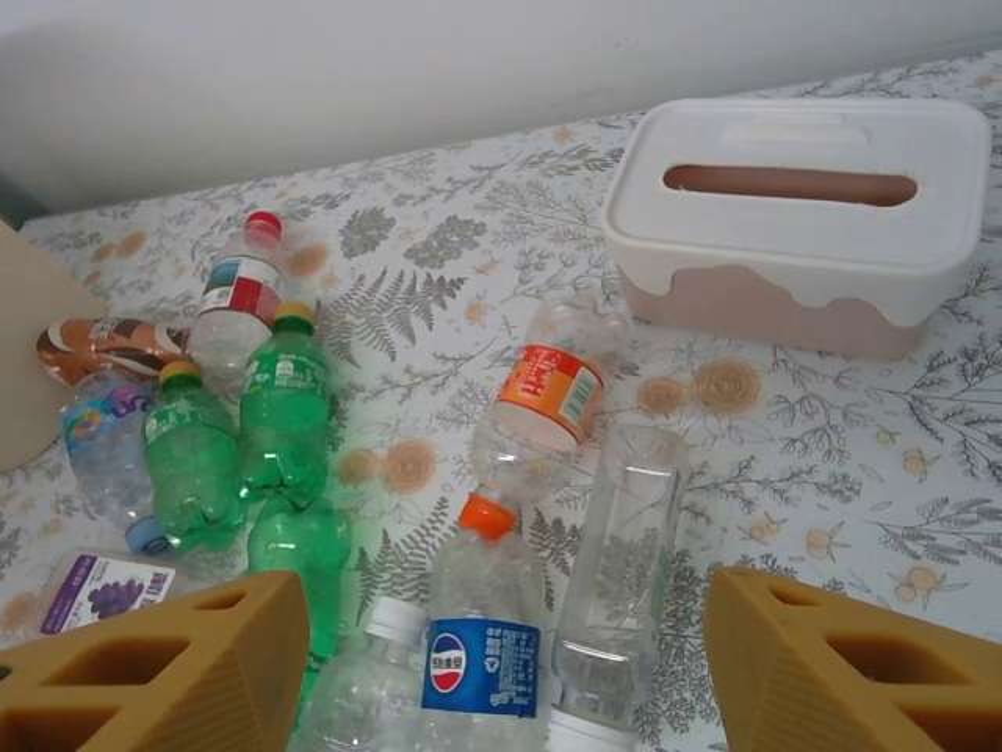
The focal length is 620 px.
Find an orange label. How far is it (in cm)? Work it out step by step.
Location: (551, 383)
Endpoints: (516, 368), (593, 408)
Size in pixels = √((593 - 516)² + (408 - 368)²) = 87 px
Physical size ≈ 5.2 cm
Distance from the camera = focal length × physical size / size in pixels = 620 × 5.2 / 87 = 37.1 cm
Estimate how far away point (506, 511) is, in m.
0.347
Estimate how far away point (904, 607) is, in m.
0.299
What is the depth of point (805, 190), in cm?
34.7
